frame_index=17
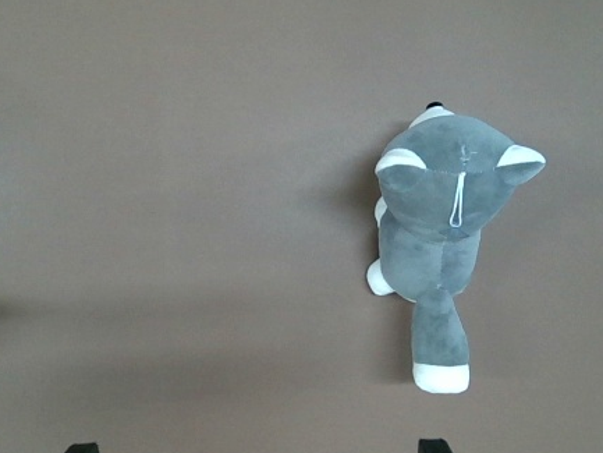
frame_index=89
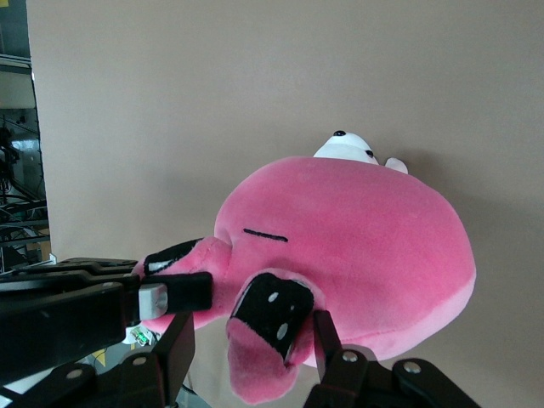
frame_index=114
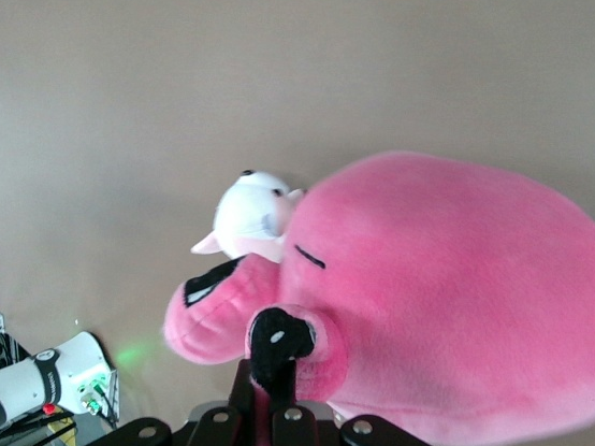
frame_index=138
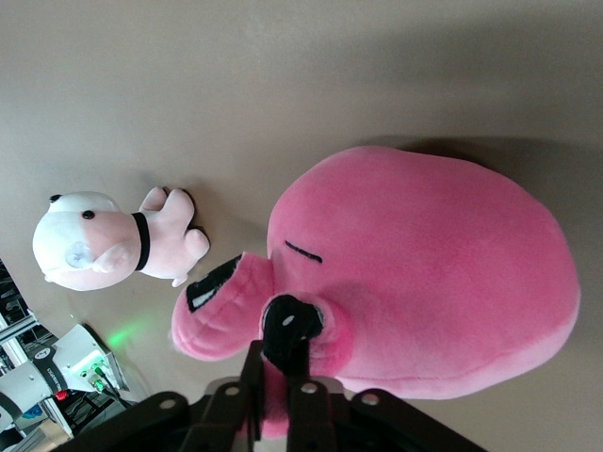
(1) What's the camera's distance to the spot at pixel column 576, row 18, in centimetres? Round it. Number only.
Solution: 20
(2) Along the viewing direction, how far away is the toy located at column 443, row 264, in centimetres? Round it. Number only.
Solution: 17
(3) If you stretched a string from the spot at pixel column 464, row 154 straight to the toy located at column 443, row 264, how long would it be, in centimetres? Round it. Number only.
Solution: 12
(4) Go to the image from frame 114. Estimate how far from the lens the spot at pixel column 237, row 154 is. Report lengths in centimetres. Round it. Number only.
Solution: 68
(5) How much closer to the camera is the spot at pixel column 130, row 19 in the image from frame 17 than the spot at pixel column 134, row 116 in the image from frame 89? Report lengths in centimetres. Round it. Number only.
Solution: 27
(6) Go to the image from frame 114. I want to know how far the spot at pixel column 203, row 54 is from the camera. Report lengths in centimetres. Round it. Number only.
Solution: 69
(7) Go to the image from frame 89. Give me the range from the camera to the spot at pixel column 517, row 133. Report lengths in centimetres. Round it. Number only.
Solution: 40
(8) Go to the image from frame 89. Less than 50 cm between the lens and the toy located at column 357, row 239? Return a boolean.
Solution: True
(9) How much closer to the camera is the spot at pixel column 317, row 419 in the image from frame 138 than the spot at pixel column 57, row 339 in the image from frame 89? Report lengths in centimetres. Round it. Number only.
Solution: 4
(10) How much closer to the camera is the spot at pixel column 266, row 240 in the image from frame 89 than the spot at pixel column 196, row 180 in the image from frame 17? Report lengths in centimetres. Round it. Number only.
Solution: 39
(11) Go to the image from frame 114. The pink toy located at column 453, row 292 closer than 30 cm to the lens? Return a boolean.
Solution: True
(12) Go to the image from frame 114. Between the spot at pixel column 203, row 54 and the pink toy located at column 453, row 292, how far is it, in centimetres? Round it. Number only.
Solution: 64
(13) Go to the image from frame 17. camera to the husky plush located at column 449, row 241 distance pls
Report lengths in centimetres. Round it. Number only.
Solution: 50
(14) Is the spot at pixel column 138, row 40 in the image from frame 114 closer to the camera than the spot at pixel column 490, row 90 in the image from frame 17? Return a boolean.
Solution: False
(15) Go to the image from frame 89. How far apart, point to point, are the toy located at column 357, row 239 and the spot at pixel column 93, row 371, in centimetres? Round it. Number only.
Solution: 15
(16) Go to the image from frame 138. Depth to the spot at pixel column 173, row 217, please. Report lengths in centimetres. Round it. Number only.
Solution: 45
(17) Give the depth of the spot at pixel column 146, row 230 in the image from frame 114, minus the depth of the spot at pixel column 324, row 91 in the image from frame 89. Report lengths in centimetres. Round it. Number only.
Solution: 32
